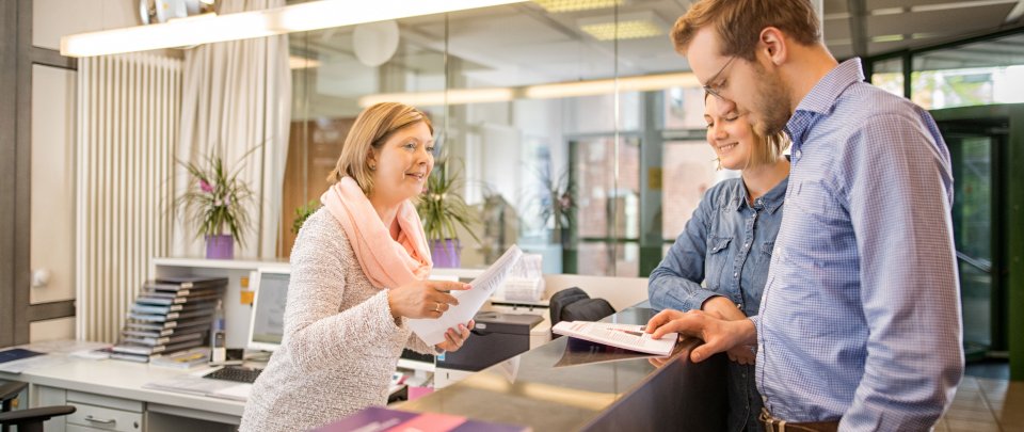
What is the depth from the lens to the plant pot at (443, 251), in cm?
344.1
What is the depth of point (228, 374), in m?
3.193
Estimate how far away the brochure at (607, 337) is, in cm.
145.4
